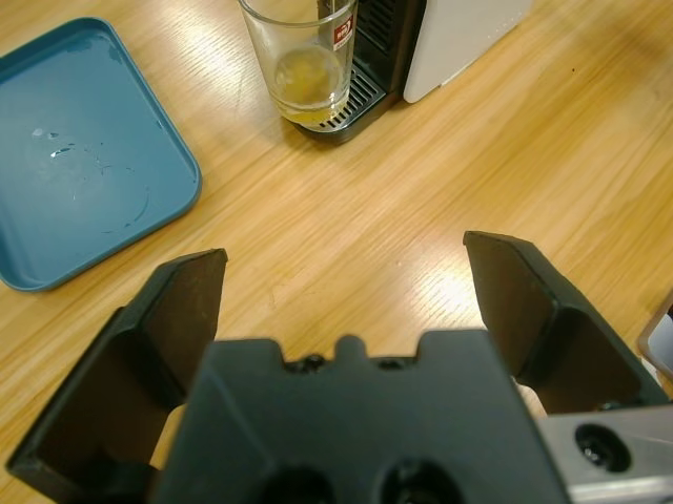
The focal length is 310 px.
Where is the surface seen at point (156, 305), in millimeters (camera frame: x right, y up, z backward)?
(-47, -8, -78)

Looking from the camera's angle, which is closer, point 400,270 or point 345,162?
point 400,270

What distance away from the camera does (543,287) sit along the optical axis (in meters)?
0.08

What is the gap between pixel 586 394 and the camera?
0.07 meters

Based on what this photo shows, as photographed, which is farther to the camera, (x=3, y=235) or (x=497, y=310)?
(x=3, y=235)

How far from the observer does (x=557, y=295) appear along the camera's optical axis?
7.4 cm

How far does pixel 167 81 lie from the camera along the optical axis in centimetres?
28.5

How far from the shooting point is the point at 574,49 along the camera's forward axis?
1.025 feet

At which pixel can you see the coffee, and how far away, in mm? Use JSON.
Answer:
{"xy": [307, 77], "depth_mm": 206}

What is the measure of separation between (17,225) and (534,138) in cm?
45.1

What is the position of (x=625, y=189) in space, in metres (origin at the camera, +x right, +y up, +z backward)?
(0.254, 0.075, -0.277)

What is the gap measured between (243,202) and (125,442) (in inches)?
8.54

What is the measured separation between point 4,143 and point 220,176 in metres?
0.20

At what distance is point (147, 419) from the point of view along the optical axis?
3.10 inches

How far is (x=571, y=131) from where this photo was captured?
0.29m

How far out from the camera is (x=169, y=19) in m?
0.30

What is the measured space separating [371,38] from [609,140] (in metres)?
0.24

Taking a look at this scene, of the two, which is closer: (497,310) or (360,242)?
(497,310)
